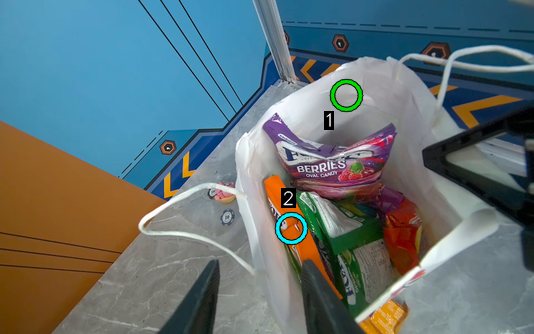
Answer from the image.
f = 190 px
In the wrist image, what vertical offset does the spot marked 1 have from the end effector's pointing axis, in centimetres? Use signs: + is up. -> +5.5
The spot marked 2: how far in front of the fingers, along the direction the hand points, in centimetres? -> 8.3
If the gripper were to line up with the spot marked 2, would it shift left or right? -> right
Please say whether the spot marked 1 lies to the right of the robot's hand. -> yes
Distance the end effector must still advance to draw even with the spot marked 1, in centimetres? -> 17.6
